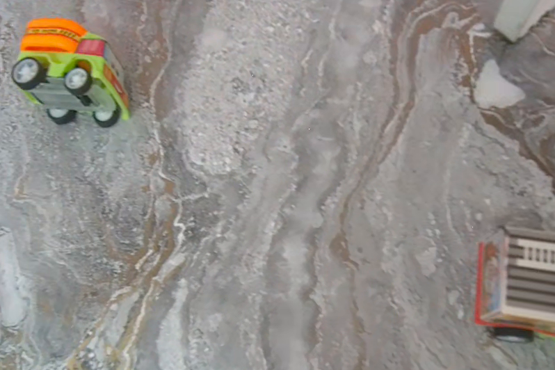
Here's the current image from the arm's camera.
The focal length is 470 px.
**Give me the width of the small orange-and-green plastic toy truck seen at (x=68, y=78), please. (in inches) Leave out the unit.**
1.8

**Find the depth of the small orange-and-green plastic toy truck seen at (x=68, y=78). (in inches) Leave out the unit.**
7.5

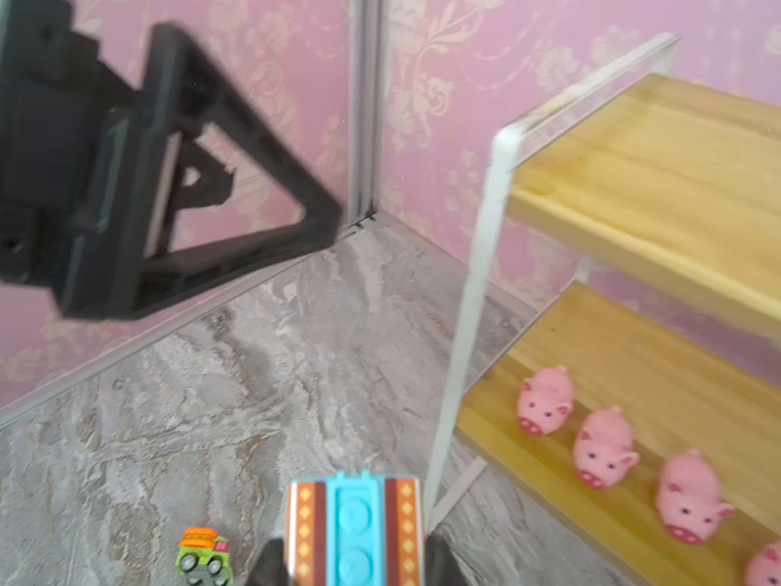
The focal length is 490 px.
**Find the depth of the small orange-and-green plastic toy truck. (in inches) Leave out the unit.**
16.0

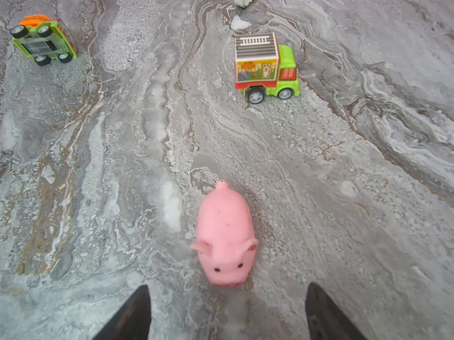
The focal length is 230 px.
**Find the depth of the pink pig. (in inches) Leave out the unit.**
4.5

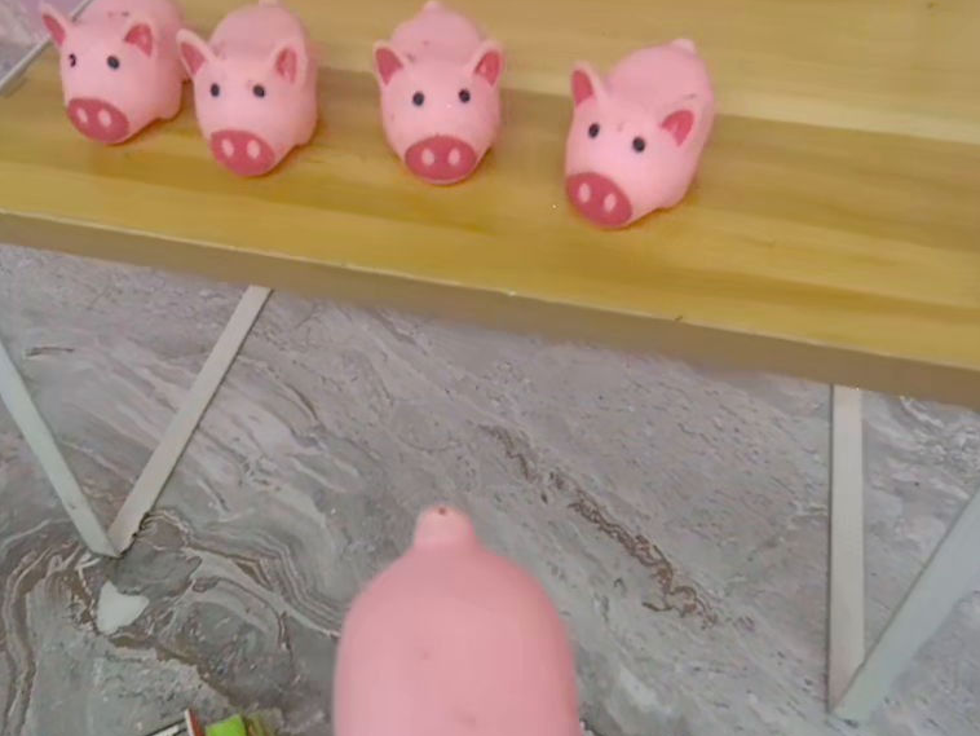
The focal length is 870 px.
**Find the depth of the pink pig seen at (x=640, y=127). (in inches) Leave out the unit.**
7.7

